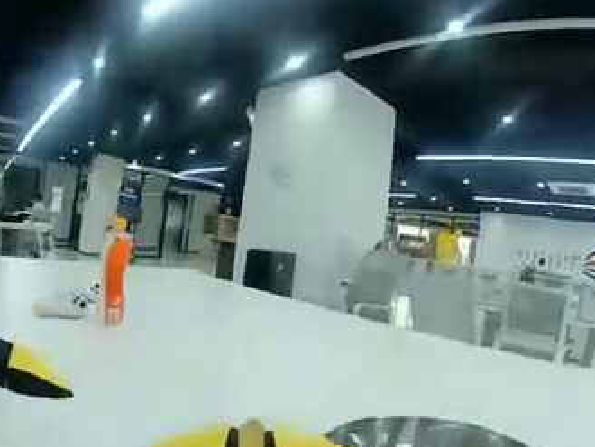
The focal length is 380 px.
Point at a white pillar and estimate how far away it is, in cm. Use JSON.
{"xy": [318, 172], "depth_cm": 317.4}
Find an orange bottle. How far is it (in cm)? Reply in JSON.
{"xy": [118, 242], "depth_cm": 77.1}
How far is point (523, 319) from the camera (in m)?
1.825
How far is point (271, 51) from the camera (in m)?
3.288
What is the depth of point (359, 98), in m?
3.369
